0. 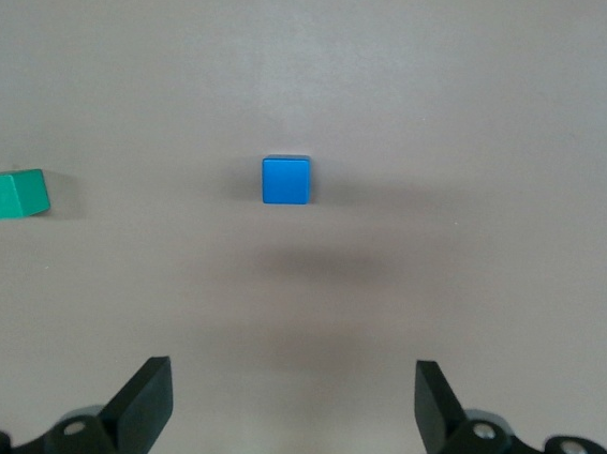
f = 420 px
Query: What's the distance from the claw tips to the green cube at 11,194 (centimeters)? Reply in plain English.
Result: Distance from the fingertips to the green cube at 11,194: 44.8 cm.
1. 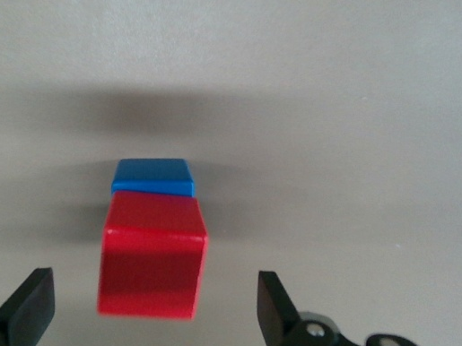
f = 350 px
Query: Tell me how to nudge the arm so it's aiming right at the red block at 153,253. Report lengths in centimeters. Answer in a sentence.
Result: In its own frame, the gripper should go toward the red block at 153,253 by 0.2 cm left and 1.2 cm up.
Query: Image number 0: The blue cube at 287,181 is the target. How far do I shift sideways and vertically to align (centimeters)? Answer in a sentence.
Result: The gripper is lined up with the blue cube at 287,181 once it moves 2.6 cm left and 6.6 cm up.
